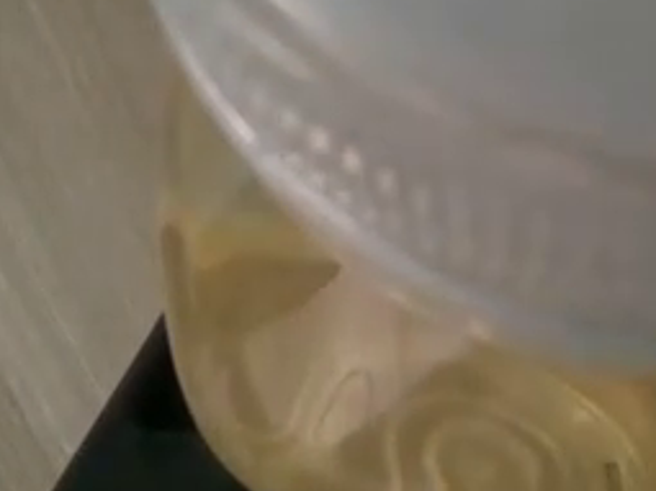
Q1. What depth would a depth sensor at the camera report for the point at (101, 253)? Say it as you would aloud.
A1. thirty-eight centimetres

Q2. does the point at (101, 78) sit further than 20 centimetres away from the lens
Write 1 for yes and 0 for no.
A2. 1

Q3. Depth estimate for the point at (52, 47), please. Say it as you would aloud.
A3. thirty-nine centimetres

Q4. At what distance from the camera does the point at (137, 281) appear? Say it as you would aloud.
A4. thirty-nine centimetres

